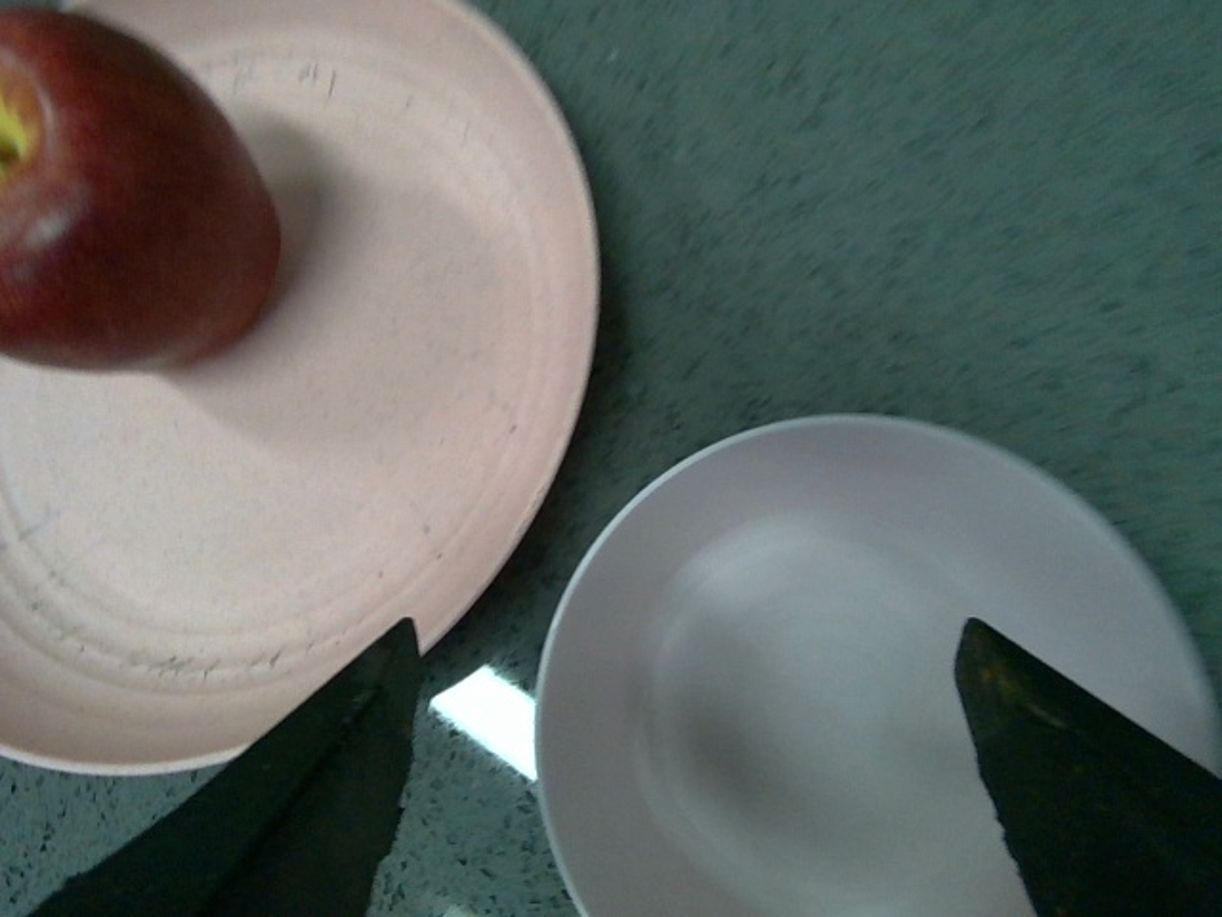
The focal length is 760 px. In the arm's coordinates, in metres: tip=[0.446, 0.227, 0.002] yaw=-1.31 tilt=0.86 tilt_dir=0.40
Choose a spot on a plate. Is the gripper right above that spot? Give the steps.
Plate: pixel (753, 740)
Where the gripper would land: (699, 678)
Gap right in the image ≈ 0.012 m
Gap up in the image ≈ -0.014 m
Image right, in the arm's axes = (cos(yaw), sin(yaw)) = (cos(-1.31), sin(-1.31)) = (0.258, -0.966)
Image up, in the arm's axes = (-sin(yaw), cos(yaw)) = (0.966, 0.258)
Move = gap right × image right + gap up × image up = 0.012 × (0.258, -0.966) + (-0.014) × (0.966, 0.258) = (-0.010, -0.015) m
New position = tip + move = (0.446, 0.227) + (-0.010, -0.015) = (0.436, 0.212) m
Length of the move = √((-0.010)² + (-0.015)²) = 0.018 m
Lined up (within 0.02 m)? 0.018 < 0.02, so yes
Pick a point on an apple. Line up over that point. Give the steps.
Apple: pixel (138, 211)
Where the gripper would land: (699, 678)
Gap right in the image ≈ -0.118 m
Gap up in the image ≈ 0.094 m
Image right, in the arm's axes = (cos(yaw), sin(yaw)) = (cos(-1.31), sin(-1.31)) = (0.258, -0.966)
Image up, in the arm's axes = (-sin(yaw), cos(yaw)) = (0.966, 0.258)
Move = gap right × image right + gap up × image up = -0.118 × (0.258, -0.966) + 0.094 × (0.966, 0.258) = (0.060, 0.138) m
New position = tip + move = (0.446, 0.227) + (0.060, 0.138) = (0.506, 0.365) m
Length of the move = √(0.060² + 0.138²) = 0.150 m
Lined up before the move (within 0.02 m)? 0.150 ≥ 0.02, so no
